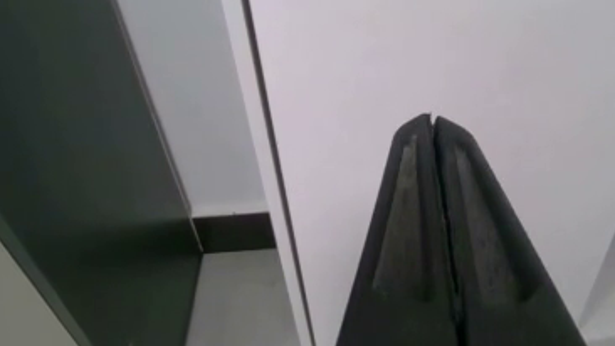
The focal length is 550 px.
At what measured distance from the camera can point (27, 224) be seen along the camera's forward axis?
402 mm

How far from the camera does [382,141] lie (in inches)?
12.67

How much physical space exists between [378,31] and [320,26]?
0.097 feet

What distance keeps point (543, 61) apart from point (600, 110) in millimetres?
56

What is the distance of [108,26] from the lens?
535 mm

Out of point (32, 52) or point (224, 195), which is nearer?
point (32, 52)

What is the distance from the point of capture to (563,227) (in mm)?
377

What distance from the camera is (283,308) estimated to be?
0.695 meters

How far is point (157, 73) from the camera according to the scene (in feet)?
1.970

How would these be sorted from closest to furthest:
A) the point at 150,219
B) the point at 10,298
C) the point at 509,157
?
the point at 509,157
the point at 10,298
the point at 150,219

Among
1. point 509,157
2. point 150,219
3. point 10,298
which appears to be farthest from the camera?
point 150,219

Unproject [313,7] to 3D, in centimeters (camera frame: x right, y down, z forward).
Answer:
(0.4, -8.0, 26.5)

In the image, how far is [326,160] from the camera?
1.092ft

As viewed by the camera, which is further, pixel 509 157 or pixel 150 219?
pixel 150 219

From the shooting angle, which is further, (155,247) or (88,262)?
(155,247)

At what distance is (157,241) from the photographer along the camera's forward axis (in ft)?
2.050

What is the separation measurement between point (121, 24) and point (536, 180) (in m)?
0.425

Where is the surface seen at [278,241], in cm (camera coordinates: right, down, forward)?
(-1.9, 4.7, 38.8)

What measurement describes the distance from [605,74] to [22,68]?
0.379m

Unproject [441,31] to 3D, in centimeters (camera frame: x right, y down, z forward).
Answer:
(6.8, -7.2, 27.1)

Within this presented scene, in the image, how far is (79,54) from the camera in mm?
481

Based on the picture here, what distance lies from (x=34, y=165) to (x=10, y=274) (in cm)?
7.6

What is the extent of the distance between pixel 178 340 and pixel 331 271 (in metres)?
0.326
